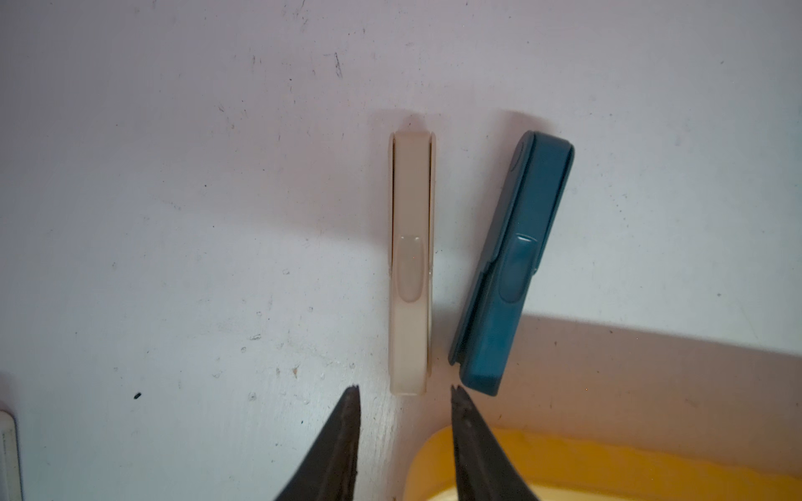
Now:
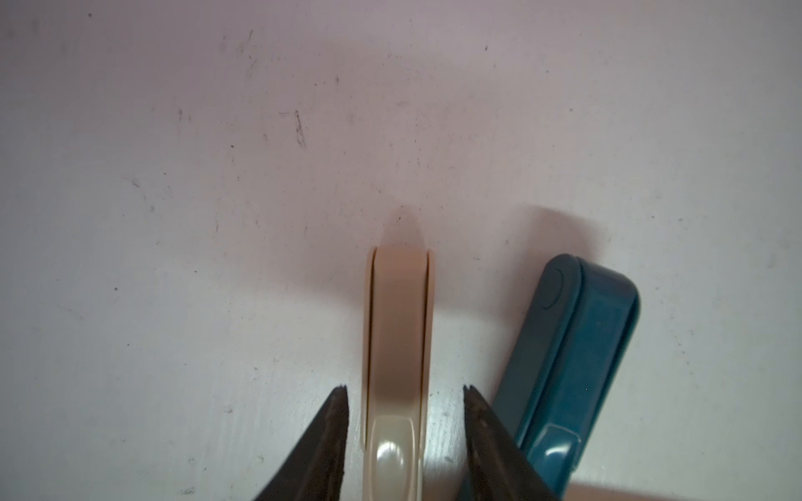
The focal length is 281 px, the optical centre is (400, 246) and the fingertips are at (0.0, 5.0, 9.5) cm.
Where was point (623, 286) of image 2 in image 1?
[561, 142]
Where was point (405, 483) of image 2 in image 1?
[419, 283]
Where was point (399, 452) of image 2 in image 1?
[414, 257]
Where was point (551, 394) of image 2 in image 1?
[516, 216]
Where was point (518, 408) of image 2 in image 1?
[496, 234]
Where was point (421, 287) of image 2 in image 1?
[427, 153]
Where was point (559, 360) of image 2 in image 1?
[521, 193]
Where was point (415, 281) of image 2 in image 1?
[423, 149]
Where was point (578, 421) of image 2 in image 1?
[536, 232]
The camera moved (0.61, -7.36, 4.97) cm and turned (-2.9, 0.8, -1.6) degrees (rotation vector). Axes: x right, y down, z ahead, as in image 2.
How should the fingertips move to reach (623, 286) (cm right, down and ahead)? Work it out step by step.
Same point in image 1: (561, 142)
Lens distortion: small
Without the rotation = (561, 142) rotated by (2.9, -0.8, 1.6) degrees = (562, 131)
Shift in y = 131 - 286 = -155 px
Pixels from centre = 131 - 246 = -115 px
Depth = (focal length * move down - pixels from centre * move ahead) / shift = (281 * (-7.36) - (-115) * 4.97) / (-155) = (-2068.16 - (-571.55)) / (-155) = -1496.61 / (-155) = 9.7 cm
Right of the camera = (x - centre x) * depth / focal length = (623 - 400) * 9.7 / 281 = 7.7 cm
Down from the camera = (y - centre y) * depth / focal length = (286 - 246) * 9.7 / 281 = 1.4 cm
From the fingertips = (right, down, depth) - fingertips = (7.7, 1.4, 9.7) - (0.0, 5.0, 9.5) = (7.7, -3.6, 0.2) cm
Between the fingers? no
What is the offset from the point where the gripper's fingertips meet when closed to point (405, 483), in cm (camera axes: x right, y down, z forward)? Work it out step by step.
Same point in image 1: (419, 283)
Lens distortion: small
Without the rotation = (419, 283) rotated by (2.9, -0.8, 1.6) degrees = (414, 269)
Shift in y = 269 - 483 = -214 px
Pixels from centre = 269 - 246 = 23 px
Depth = (focal length * move down - pixels from centre * move ahead) / shift = (281 * (-7.36) - 23 * 4.97) / (-214) = (-2068.16 - 114.31) / (-214) = -2182.47 / (-214) = 10.2 cm
Right of the camera ≈ 0.2 cm
Down from the camera ≈ 8.1 cm
From the fingertips = (right, down, depth) - fingertips = (0.2, 8.1, 10.2) - (0.0, 5.0, 9.5) = (0.2, 3.1, 0.7) cm
Between the fingers? no
